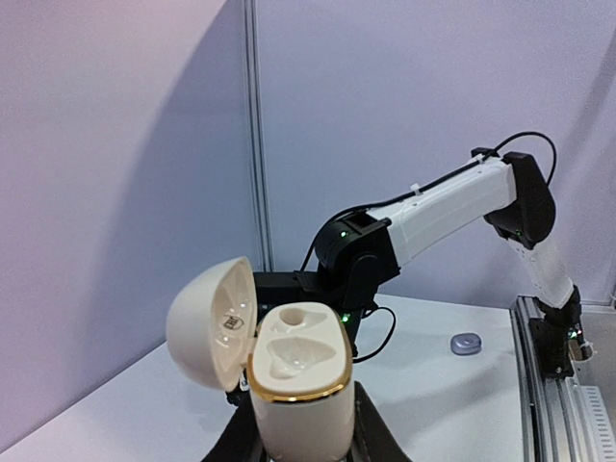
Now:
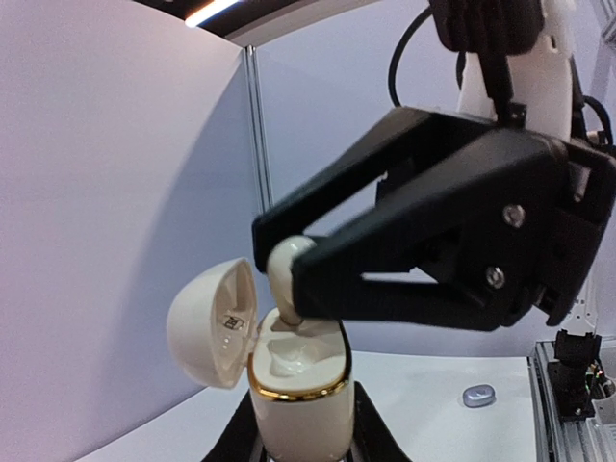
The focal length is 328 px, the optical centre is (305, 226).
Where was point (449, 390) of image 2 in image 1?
[438, 335]
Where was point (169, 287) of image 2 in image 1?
[155, 217]
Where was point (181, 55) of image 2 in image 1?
out of view
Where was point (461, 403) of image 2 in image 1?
[449, 350]
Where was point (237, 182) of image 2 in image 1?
[227, 107]
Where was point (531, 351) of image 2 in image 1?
[512, 304]
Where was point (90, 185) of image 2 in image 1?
[73, 108]
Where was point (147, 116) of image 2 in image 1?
[137, 34]
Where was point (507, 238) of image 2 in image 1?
moved
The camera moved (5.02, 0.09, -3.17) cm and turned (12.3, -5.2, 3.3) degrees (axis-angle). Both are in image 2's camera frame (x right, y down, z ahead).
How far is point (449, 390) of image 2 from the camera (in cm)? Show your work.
Match in image 1: (438, 335)
Lens distortion: too large to triangulate
Estimated depth ≈ 56.6 cm
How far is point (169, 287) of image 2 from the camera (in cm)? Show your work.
Match in image 1: (155, 217)
Lens distortion: too large to triangulate
Estimated depth ≈ 66.9 cm
